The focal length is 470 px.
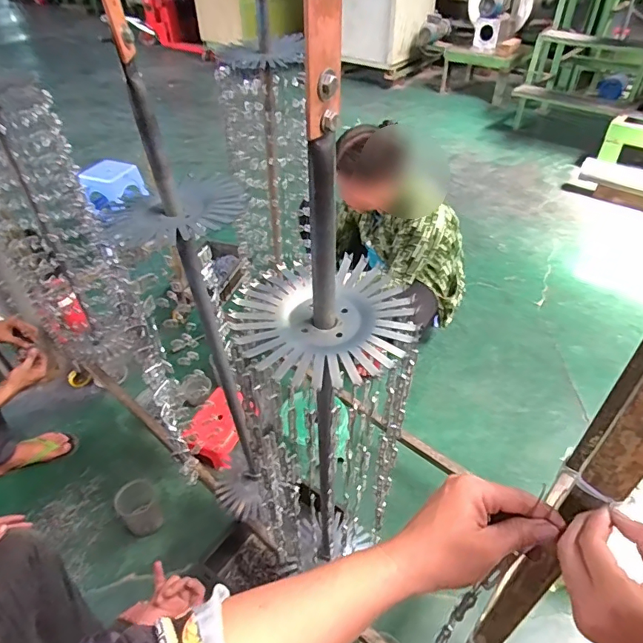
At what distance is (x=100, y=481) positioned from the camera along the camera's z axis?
1460 mm

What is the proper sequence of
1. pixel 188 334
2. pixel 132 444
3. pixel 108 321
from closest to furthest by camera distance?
pixel 188 334 < pixel 108 321 < pixel 132 444

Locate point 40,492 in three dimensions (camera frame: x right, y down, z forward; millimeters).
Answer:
(-906, 553, 1510)

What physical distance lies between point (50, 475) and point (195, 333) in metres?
0.97

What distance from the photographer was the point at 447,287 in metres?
1.72

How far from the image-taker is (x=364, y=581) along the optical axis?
1.062 ft

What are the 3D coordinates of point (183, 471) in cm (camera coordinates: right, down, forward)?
(-31.6, 34.3, 107.1)

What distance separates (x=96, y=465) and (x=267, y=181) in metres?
1.04

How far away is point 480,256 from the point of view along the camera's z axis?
2.46 meters

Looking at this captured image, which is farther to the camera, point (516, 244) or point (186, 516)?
point (516, 244)

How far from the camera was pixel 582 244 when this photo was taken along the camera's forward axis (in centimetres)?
237.3

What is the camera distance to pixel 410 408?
70.78 inches

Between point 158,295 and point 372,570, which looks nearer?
point 372,570

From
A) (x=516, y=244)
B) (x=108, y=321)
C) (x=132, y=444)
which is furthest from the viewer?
(x=516, y=244)

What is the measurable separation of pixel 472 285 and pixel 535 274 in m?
0.33

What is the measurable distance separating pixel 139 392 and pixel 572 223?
7.644 ft

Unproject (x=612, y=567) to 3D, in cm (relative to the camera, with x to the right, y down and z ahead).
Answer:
(18.1, 15.3, 29.1)

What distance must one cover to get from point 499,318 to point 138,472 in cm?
160.5

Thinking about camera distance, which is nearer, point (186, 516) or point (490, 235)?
point (186, 516)

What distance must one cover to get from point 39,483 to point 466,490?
5.273ft

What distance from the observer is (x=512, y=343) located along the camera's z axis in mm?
2025

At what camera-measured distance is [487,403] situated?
170.6cm

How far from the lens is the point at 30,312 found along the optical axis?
1.33 metres
